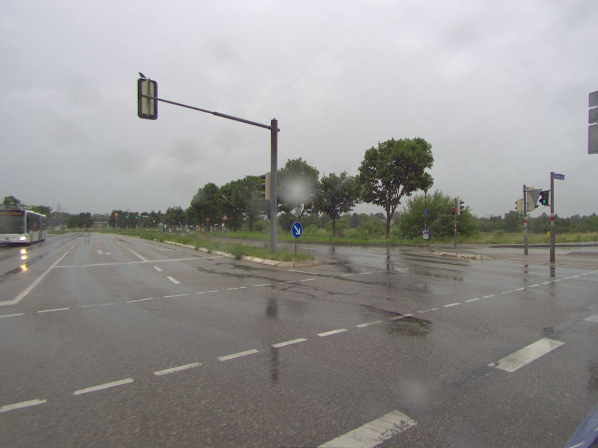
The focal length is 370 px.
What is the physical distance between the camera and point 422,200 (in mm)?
41205

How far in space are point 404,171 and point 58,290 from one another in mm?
30076

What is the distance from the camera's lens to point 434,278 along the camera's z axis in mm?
9706

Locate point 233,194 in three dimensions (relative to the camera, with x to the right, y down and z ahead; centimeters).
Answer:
(-1092, -483, 6275)

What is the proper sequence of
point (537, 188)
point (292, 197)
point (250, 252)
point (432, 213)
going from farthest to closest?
point (292, 197) → point (432, 213) → point (537, 188) → point (250, 252)

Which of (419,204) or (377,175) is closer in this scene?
(377,175)

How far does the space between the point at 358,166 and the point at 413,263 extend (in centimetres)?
2262

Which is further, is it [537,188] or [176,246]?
[176,246]

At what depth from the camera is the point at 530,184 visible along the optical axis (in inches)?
705

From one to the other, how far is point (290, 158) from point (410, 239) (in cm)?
2110

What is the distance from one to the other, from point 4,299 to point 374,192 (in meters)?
29.0

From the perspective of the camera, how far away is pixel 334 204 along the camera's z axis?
1584 inches

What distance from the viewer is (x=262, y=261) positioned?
1421cm

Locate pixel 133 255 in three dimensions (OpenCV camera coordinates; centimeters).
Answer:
(-802, 148, 1835)

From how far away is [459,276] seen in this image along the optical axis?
999 centimetres

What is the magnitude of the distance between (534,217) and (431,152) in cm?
1674

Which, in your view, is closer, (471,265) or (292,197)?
(471,265)

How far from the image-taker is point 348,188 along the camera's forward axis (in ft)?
132

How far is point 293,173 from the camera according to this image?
45963 millimetres

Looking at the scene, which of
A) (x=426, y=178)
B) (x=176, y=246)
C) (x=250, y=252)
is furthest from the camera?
(x=426, y=178)

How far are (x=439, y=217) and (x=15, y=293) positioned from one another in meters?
36.2

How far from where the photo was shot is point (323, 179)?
4101 cm

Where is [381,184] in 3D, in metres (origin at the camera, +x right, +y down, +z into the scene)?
(7.86, -3.60, 35.08)
